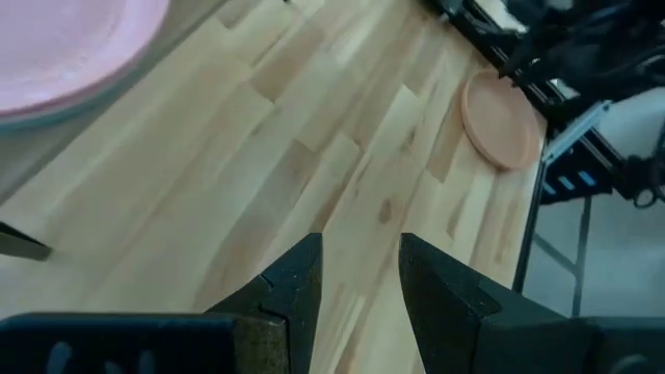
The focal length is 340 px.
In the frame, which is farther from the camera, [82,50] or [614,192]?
[614,192]

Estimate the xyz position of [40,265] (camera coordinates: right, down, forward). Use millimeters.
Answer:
(-241, 62, 272)

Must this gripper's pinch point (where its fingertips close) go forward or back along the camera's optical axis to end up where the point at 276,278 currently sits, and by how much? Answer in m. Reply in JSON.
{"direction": "back", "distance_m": 0.038}

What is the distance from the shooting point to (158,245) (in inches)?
12.41

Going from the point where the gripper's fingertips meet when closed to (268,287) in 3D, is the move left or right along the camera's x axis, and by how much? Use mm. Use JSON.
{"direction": "left", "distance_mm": 23}

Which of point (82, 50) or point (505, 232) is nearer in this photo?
point (82, 50)

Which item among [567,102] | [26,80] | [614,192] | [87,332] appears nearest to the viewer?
[87,332]

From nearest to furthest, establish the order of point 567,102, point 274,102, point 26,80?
point 26,80
point 274,102
point 567,102

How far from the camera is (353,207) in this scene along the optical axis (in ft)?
1.393

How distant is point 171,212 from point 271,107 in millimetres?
167

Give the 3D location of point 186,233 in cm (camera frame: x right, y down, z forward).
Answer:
(-14.5, 4.2, 32.9)

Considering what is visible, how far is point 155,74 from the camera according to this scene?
35.2 cm

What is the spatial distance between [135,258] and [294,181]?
0.178 m

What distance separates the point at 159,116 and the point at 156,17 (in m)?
0.178

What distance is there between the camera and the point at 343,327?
380 millimetres

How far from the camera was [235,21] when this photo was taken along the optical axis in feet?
1.352

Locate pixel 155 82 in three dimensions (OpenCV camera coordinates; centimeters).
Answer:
(-18.8, -11.3, 35.0)

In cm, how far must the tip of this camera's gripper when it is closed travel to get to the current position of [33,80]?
19.5

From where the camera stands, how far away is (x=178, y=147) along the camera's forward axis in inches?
13.58

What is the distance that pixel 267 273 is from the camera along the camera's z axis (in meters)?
0.075

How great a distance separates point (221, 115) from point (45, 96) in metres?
0.211

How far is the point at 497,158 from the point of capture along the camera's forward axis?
57.5 cm

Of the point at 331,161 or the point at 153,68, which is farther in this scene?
the point at 331,161

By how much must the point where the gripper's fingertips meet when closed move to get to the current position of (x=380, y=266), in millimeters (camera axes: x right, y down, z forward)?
(48, 77, 313)

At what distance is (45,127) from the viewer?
6.93 inches

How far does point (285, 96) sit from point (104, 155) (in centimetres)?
20.6

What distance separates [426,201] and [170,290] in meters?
0.342
